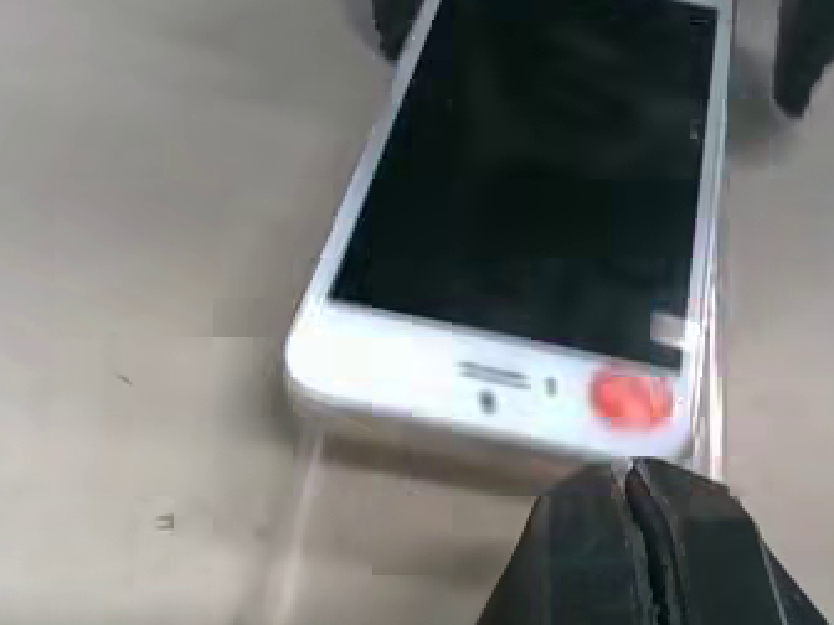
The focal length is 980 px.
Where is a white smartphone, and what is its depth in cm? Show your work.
Pixel: (512, 276)
Edge pixels: (361, 163), (715, 230)
Size in pixels = √((715 - 361)² + (230 - 163)²) = 360 px
Actual size ≈ 5.4 cm
Distance from the camera = focal length × actual size / size in pixels = 980 × 5.4 / 360 = 14.7 cm
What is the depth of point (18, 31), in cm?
17.3
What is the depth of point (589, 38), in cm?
16.8
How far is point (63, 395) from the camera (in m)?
0.136
